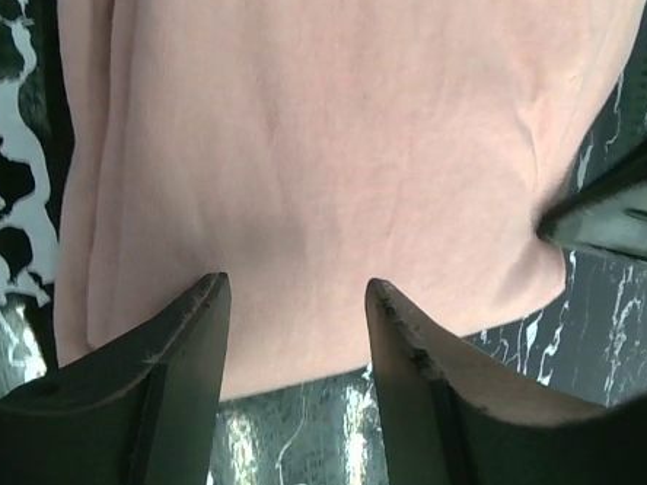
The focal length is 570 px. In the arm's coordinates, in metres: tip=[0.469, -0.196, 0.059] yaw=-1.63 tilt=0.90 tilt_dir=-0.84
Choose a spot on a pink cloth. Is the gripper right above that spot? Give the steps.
Pink cloth: pixel (340, 70)
Going straight down, the gripper lands at: (245, 270)
Offset right in the picture: about 0.037 m
Offset up in the picture: about 0.056 m
Picture right, in the arm's axes = (cos(yaw), sin(yaw)) = (cos(-1.63), sin(-1.63)) = (-0.059, -0.998)
Picture up, in the arm's axes = (-sin(yaw), cos(yaw)) = (0.998, -0.059)
Move = offset right * picture right + offset up * picture up = 0.037 * (-0.059, -0.998) + 0.056 * (0.998, -0.059) = (0.054, -0.040) m
Target = tip + move = (0.469, -0.196) + (0.054, -0.040) = (0.523, -0.236) m
Distance to move = sqrt(0.054^2 + (-0.040)^2) = 0.067 m
Lined up (within 0.02 m)? 0.067 >= 0.02, so no
